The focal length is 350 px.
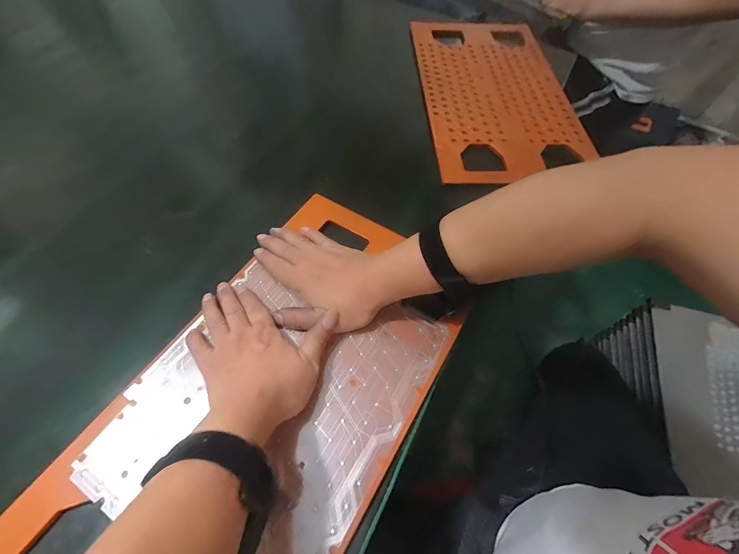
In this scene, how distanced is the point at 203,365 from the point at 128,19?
2461 millimetres

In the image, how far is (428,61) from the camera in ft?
2.055

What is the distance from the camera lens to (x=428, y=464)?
0.874 metres

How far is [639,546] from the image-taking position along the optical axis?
9.16 inches

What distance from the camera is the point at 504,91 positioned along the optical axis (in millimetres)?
591

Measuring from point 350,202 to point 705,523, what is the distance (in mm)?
1236

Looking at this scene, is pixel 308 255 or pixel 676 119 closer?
pixel 308 255

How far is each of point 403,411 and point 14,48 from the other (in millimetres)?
2686

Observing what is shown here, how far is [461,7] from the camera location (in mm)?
814

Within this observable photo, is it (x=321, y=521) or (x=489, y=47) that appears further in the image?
(x=489, y=47)

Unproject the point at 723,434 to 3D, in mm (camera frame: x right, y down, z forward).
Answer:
(682, 304, 673)

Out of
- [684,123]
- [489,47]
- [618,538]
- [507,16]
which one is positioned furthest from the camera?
[684,123]

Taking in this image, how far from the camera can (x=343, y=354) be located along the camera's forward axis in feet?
1.143

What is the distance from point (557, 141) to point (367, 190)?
2.663 ft

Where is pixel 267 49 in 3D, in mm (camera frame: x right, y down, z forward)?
(-345, -767, 1179)

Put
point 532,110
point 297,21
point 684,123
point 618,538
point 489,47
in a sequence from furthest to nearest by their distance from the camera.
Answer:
point 684,123, point 297,21, point 489,47, point 532,110, point 618,538

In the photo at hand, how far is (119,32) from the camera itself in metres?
1.951

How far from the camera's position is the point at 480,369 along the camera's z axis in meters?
1.121

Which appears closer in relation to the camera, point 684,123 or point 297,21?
point 297,21

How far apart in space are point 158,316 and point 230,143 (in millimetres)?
2330

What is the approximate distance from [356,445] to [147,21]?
2552mm

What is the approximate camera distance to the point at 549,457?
0.638m

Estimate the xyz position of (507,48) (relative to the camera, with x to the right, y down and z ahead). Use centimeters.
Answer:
(25.9, -43.0, 65.6)
